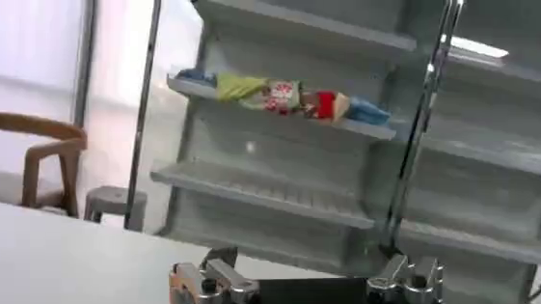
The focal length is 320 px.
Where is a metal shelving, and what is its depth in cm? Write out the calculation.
Position in the image: (207, 178)
Edge pixels: (164, 168), (366, 214)
Size in the image = sqrt((366 - 164)^2 + (214 - 168)^2) = 207 px
Physical size ≈ 87.0 cm
Distance = focal length * physical size / size in the image = 320 * 87.0 / 207 = 134.5 cm
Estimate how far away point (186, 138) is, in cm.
158.2
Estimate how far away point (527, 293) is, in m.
1.59
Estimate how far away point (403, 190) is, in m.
1.14
